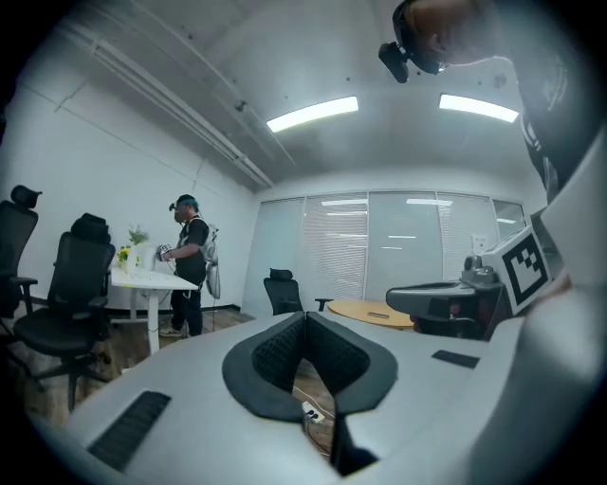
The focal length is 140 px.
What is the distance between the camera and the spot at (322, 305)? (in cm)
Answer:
162 centimetres
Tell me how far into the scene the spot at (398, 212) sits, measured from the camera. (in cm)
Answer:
193 centimetres
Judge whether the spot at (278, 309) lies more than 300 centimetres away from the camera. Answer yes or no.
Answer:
No
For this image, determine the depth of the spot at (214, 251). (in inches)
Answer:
55 inches
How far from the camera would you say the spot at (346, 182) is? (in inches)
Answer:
94 inches
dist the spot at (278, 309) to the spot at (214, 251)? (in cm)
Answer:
93 centimetres
